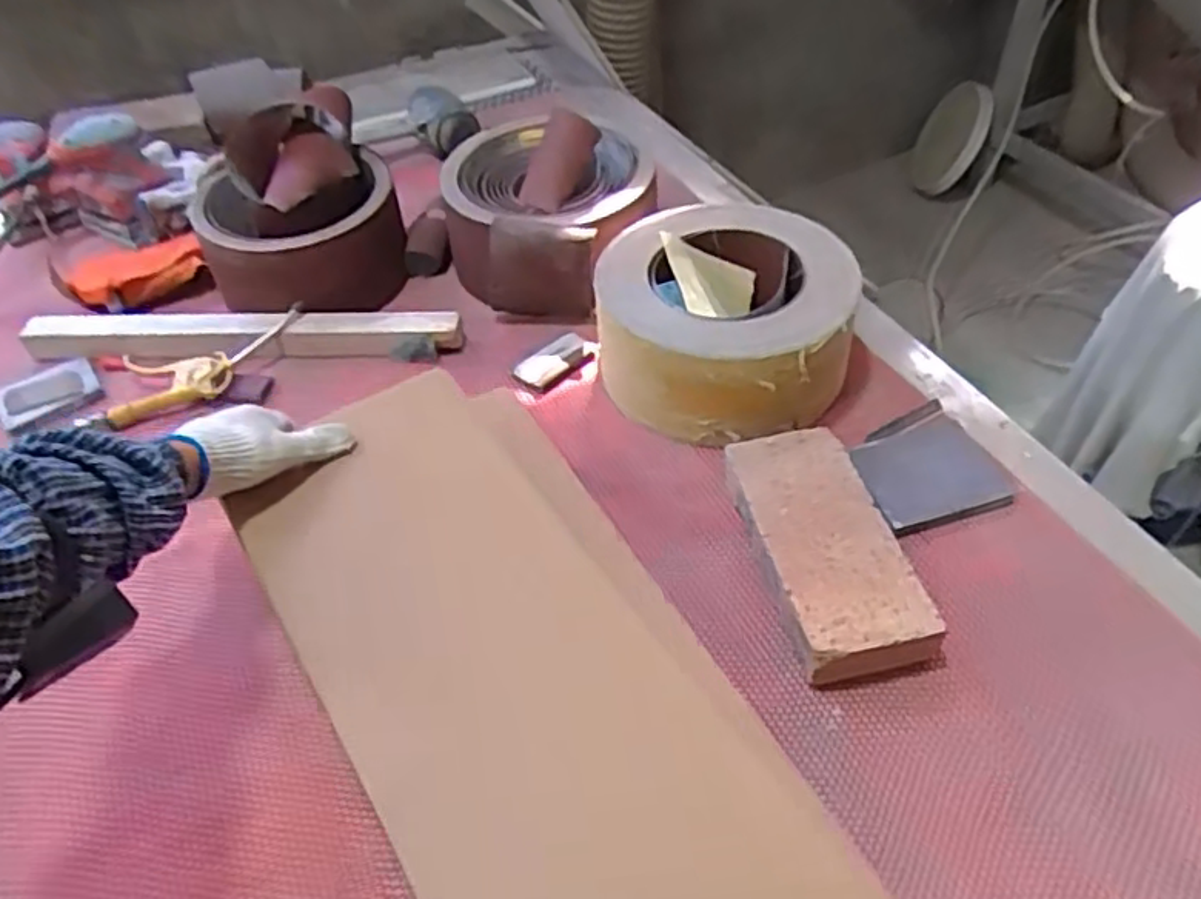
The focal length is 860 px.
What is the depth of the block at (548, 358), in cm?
92.2
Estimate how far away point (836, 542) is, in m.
0.695
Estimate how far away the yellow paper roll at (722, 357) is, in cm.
86.1
